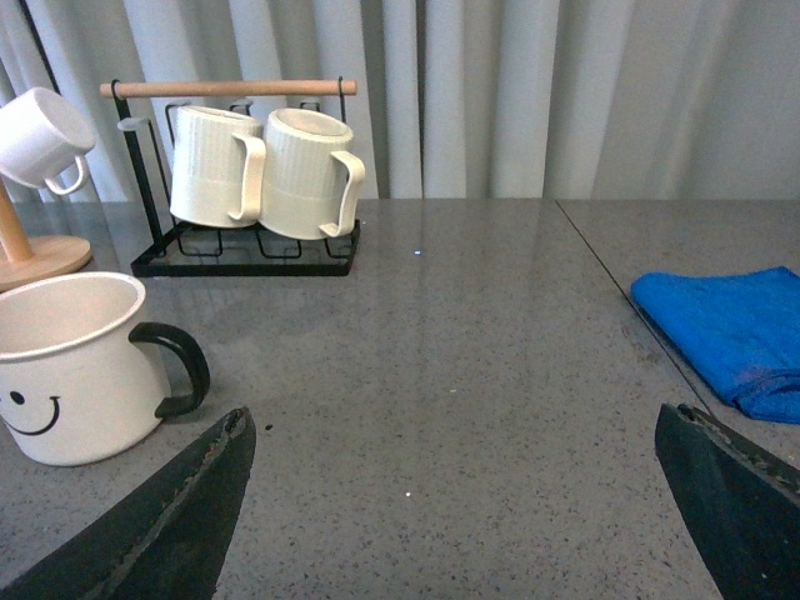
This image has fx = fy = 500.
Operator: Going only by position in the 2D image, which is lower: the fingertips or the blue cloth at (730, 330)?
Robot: the fingertips
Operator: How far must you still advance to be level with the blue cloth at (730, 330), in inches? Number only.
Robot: 9.4
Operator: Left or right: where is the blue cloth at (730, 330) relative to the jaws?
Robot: right
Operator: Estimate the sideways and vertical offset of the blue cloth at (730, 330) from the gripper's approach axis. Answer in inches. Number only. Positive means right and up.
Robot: [9.5, -5.2]
